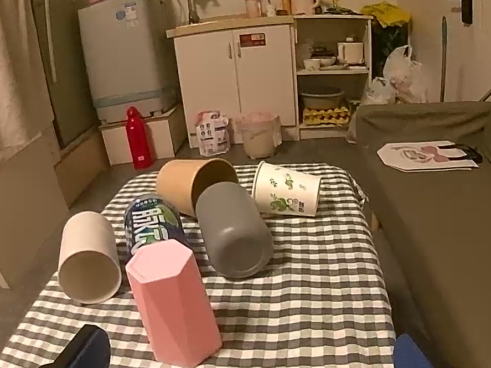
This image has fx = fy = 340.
If the gripper drifted off the pink hexagonal cup seen at (x=171, y=299) and ended up over the white cup seen at (x=88, y=274), which way did it drift, left or right? left
Held up as a printed transparency and seen from its reverse side, which side of the grey cup seen at (x=236, y=234) would the white cup seen at (x=88, y=274) be on, right or left? right
Pulling the pink hexagonal cup seen at (x=171, y=299) to centre it in the picture: is the trailing edge its left or right side? left
